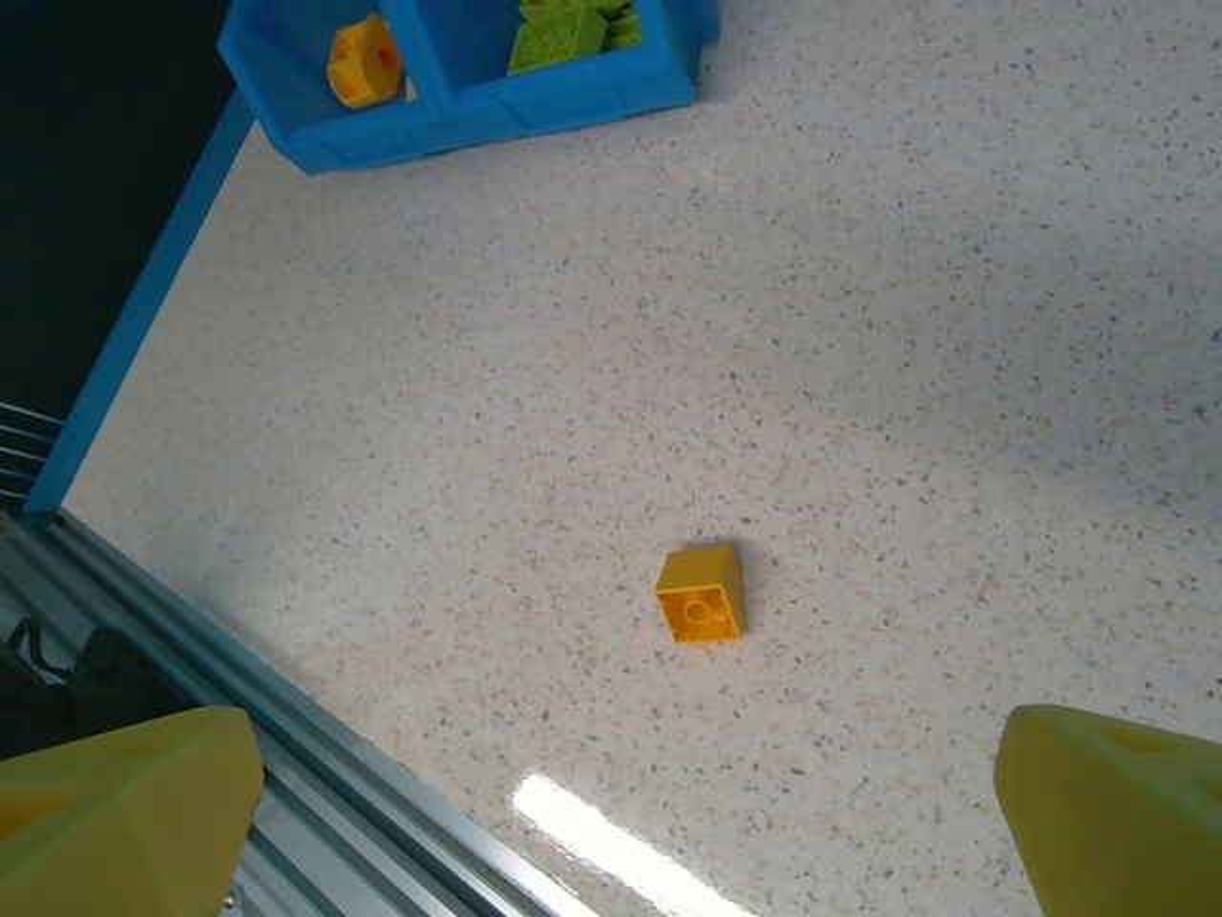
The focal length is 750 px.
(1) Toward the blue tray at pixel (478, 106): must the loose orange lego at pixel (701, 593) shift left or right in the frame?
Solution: Left.
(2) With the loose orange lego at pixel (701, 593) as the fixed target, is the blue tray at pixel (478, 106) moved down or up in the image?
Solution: Down.
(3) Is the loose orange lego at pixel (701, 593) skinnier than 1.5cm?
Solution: No.
